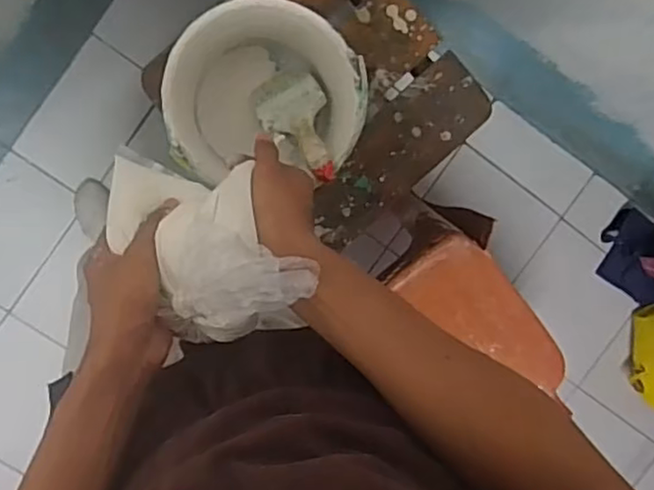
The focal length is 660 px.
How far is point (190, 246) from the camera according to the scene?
46.1 centimetres

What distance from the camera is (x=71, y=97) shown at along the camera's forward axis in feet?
4.516

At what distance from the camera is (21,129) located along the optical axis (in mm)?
1344

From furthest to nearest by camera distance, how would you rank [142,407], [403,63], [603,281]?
[603,281] → [403,63] → [142,407]

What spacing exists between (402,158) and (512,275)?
2.748 feet

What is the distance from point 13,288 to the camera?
1418 millimetres

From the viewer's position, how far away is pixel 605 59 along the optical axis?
0.982m

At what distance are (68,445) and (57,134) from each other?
110.3cm

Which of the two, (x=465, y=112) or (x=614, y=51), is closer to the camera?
(x=465, y=112)

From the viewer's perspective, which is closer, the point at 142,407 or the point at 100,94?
the point at 142,407

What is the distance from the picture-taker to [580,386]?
1.569 meters

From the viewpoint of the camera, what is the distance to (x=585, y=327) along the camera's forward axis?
154.8cm

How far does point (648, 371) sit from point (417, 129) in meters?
1.079

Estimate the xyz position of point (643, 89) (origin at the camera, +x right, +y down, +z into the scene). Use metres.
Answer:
(0.464, -0.229, 0.975)

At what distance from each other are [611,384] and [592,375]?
0.047 meters

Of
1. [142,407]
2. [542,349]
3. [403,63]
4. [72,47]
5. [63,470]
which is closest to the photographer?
[63,470]

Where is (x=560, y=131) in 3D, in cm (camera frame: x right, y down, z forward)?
(50.2, -24.5, 143.0)

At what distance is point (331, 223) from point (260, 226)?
27.2 cm

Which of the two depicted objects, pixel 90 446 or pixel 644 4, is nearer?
pixel 90 446

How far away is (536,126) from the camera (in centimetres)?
145.5

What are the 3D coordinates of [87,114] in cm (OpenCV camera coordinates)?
(-50.9, -27.7, 141.1)

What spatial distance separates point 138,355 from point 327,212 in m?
0.343

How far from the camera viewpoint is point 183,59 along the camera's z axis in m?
0.604
